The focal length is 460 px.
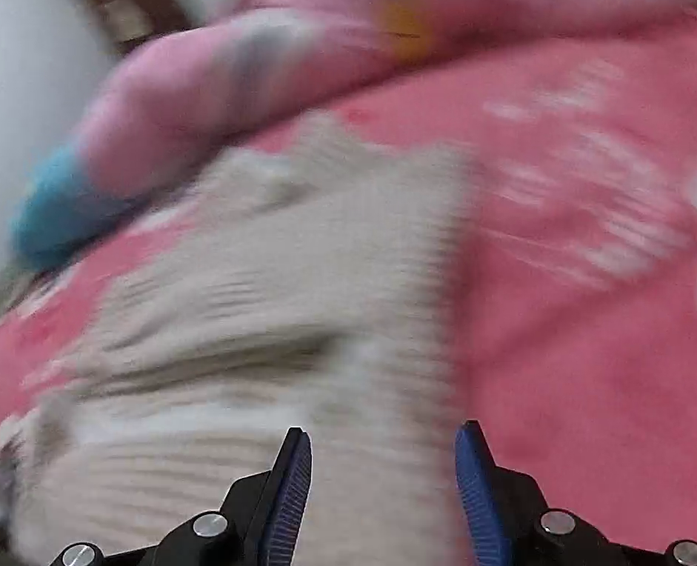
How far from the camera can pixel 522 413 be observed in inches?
8.56

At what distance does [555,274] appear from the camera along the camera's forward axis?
27.2 cm

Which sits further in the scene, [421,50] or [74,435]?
[421,50]

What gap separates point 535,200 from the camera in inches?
12.60

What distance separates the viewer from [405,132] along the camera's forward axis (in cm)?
53.3

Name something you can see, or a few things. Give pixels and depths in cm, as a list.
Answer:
- pink cover (644,430): 17.4 cm

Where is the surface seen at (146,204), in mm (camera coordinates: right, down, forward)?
(-435, -176, 914)

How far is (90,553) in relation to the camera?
64 millimetres

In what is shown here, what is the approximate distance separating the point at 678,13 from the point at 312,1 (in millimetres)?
577

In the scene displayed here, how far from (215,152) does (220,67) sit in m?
0.21

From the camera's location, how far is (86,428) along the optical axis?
14.49 inches

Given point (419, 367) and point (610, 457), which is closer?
point (610, 457)

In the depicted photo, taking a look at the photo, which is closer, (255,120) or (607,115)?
(607,115)

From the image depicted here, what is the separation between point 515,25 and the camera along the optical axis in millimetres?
608

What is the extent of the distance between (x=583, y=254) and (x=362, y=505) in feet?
0.68

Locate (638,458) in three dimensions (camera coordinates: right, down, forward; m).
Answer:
(0.131, 0.077, 0.166)

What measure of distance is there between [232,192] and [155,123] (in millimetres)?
417

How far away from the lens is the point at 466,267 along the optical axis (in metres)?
0.31
